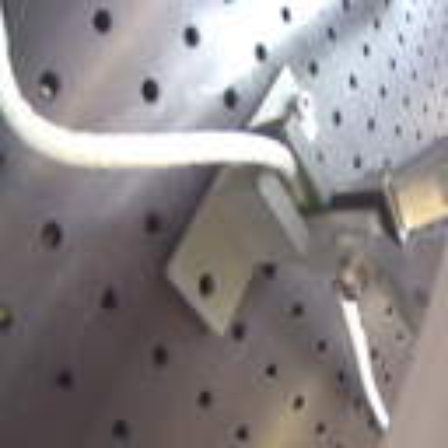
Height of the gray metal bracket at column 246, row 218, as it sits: 3 centimetres.
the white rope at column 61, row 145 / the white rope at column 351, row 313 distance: 14 centimetres.
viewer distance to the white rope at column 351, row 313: 17 centimetres.
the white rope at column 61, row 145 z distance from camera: 8 centimetres.
